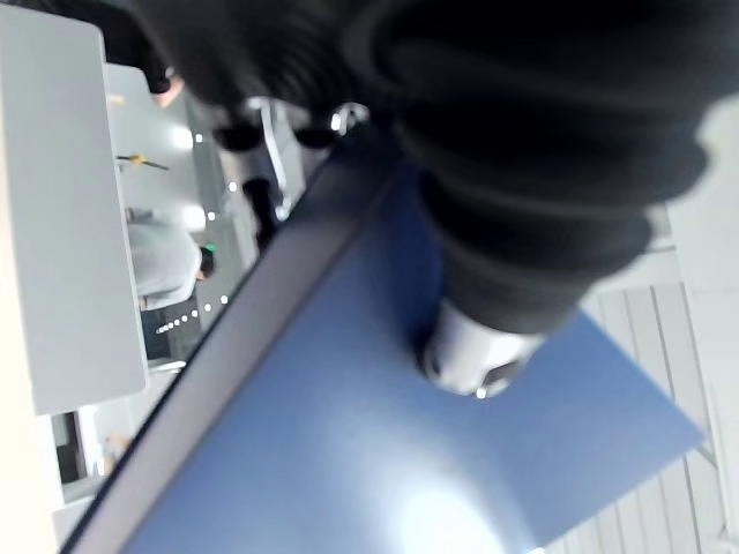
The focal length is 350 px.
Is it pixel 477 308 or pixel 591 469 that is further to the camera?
pixel 591 469

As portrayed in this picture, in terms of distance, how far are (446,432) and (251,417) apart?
61mm

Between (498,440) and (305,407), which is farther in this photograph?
(498,440)

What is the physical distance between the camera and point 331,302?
86mm

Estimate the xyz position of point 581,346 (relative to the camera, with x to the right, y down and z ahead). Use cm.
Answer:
(6.5, 2.0, 11.1)

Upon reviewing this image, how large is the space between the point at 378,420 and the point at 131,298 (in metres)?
0.98

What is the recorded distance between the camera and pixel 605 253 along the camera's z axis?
5.6 cm

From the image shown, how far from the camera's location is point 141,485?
11.2 cm

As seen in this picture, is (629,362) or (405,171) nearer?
(405,171)

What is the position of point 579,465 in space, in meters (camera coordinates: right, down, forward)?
(0.080, 0.072, 0.137)

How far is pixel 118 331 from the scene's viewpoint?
2.803 feet

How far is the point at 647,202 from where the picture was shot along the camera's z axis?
49 millimetres

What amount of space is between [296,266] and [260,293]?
1.9cm

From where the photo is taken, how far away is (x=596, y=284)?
0.06 metres

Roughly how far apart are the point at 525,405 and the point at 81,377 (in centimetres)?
103.7

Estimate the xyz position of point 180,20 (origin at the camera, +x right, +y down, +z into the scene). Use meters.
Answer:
(-0.039, -0.052, 0.069)

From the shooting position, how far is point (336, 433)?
10.5 cm

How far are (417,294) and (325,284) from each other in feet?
0.08

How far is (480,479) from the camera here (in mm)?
130

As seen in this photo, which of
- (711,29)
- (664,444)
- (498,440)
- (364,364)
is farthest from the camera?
(664,444)

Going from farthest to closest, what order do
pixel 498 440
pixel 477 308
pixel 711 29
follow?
1. pixel 498 440
2. pixel 477 308
3. pixel 711 29

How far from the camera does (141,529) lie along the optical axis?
0.344ft

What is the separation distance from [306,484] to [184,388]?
2.09 inches
